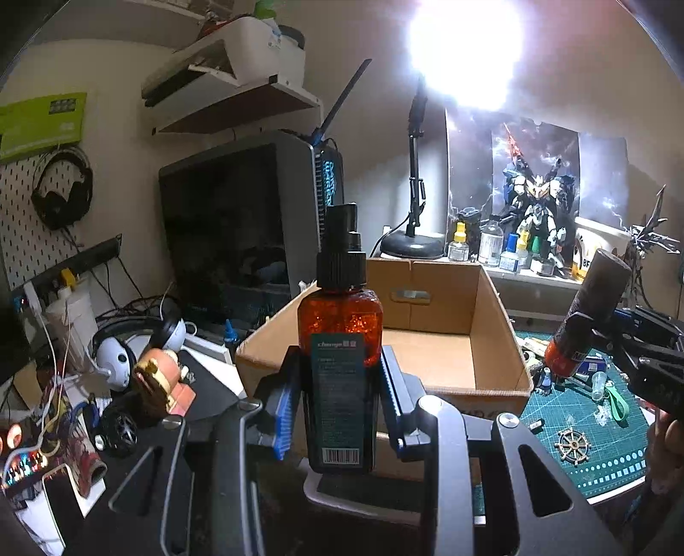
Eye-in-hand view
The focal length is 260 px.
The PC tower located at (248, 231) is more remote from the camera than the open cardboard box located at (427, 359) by 3.9 in.
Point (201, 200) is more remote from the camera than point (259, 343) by 10.9 in.
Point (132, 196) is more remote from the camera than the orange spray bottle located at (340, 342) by 18.3 in.
